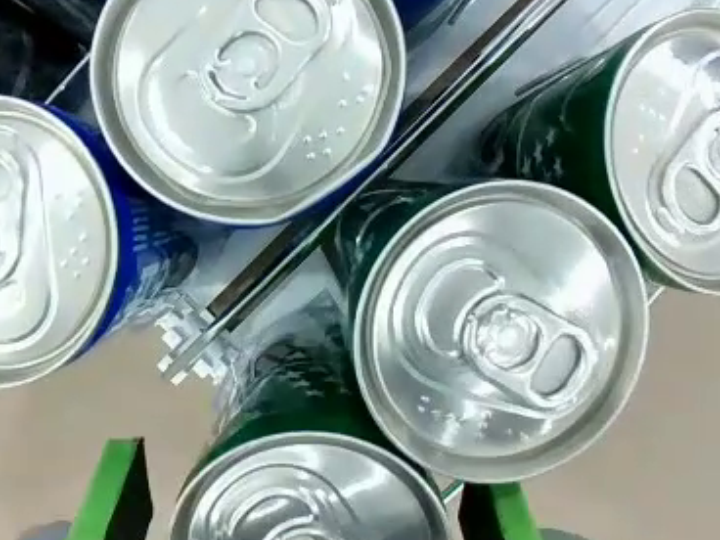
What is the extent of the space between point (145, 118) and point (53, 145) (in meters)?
0.016

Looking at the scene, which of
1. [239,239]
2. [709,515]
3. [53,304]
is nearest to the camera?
[53,304]

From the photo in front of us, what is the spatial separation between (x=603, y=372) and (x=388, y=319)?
40mm

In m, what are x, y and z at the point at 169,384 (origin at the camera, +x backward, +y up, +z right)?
(-0.256, -0.043, -0.071)

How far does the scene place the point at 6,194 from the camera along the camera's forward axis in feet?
0.357

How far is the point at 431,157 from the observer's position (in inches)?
9.73

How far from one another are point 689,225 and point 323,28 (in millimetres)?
73

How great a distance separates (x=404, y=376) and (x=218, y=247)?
143 mm

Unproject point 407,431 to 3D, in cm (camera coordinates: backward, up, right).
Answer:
(-11.8, -2.7, 0.8)

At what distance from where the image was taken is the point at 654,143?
0.384 ft

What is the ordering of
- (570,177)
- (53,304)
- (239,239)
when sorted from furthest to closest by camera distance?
(239,239) → (570,177) → (53,304)

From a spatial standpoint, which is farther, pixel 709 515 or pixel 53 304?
pixel 709 515

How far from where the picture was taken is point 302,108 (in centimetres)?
11.1

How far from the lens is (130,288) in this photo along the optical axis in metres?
0.122

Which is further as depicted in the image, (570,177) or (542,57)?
(542,57)

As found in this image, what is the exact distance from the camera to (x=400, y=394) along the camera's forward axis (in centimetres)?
11.7

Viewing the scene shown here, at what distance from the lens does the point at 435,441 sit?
11.8 cm

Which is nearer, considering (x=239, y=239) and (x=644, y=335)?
(x=644, y=335)

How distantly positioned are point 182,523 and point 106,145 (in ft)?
0.222

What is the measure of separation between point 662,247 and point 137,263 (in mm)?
94

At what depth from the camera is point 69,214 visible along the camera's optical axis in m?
0.109

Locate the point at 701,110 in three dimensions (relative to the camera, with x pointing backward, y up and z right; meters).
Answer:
(-0.117, 0.029, 0.063)

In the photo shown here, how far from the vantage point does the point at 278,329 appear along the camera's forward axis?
0.248 m
